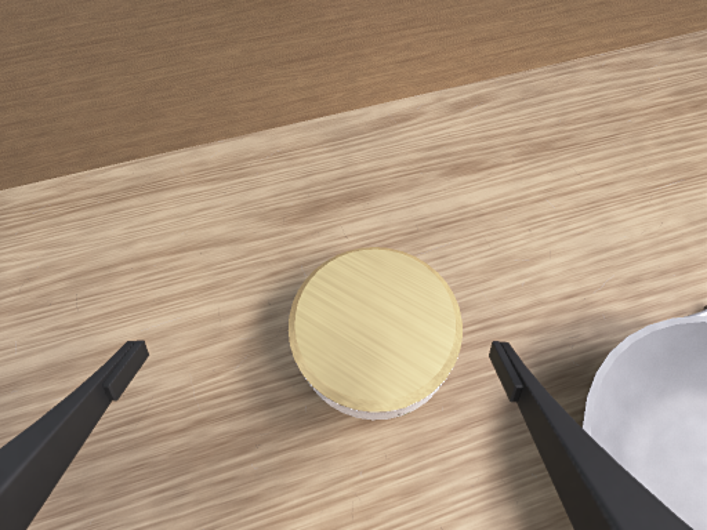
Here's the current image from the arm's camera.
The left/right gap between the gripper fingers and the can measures 2.1 centimetres to the right.
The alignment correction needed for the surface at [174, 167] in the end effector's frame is 12.9 centimetres to the left and 0.7 centimetres up.
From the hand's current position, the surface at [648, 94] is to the right.
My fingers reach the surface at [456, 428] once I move 6.2 centimetres to the right, 8.1 centimetres down and 3.2 centimetres forward.
